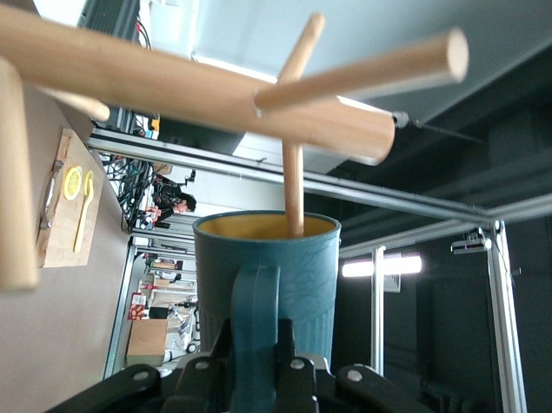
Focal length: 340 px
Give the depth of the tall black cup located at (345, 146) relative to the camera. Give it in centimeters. Not in the image
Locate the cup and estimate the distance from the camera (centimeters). (267, 276), 14.1cm
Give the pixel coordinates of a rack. (197, 85)
